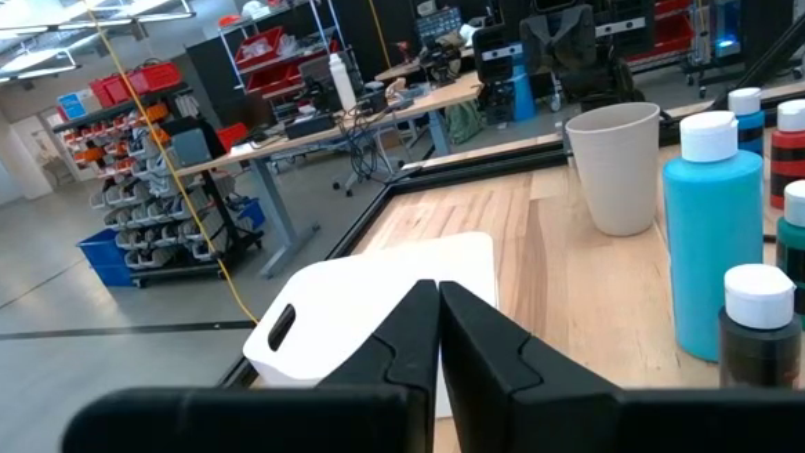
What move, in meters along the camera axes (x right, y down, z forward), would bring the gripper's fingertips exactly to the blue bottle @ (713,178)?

(0.163, -0.045, 0.134)

